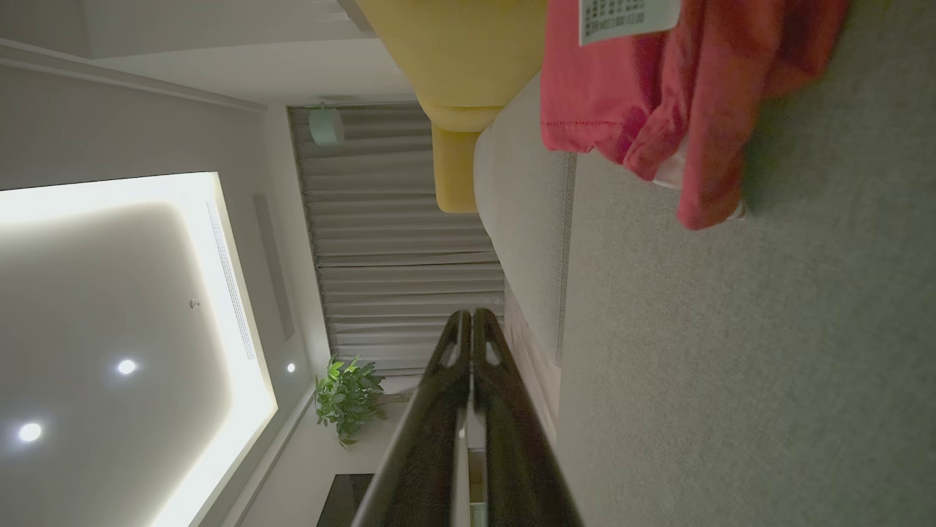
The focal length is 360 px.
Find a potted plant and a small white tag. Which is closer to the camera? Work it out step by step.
Potted plant: pixel (349, 390), depth ≈ 343.3 cm
Small white tag: pixel (612, 19), depth ≈ 12.2 cm
Depths: 12.2 < 343.3
Closer to the camera: small white tag
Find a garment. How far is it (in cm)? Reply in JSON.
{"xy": [641, 90], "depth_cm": 14.2}
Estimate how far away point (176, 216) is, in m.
2.535
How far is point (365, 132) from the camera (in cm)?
345.9
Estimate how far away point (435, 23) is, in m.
0.534
